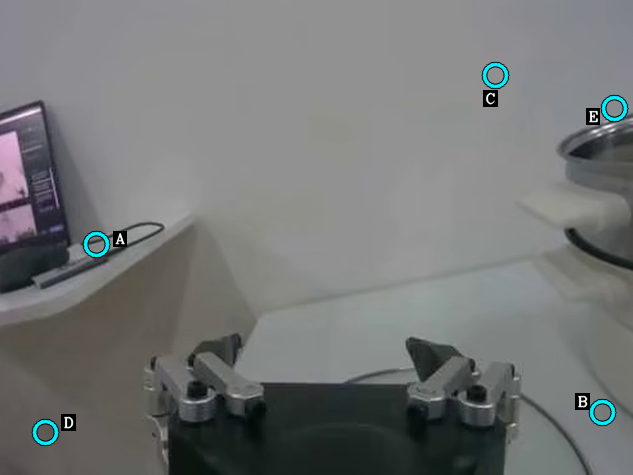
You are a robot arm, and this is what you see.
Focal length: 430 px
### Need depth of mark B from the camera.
36.2 centimeters

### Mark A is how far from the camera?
63.6 centimeters

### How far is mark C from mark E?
17.1 centimeters

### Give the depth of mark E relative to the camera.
60.9 centimeters

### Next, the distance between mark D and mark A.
61.9 centimeters

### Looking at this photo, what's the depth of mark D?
95.6 centimeters

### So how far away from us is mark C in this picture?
62.2 centimeters

